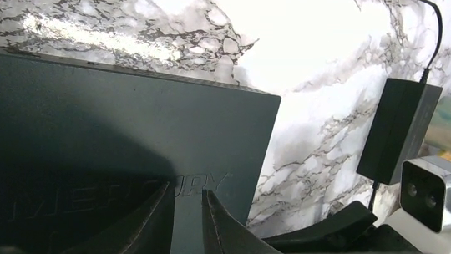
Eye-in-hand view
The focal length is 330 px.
Taking depth into account, the black power brick at column 401, row 128 and the switch at column 93, row 134 are 31.3 cm apart.
The maximum extent of the black power brick at column 401, row 128 is roughly 10.3 cm.
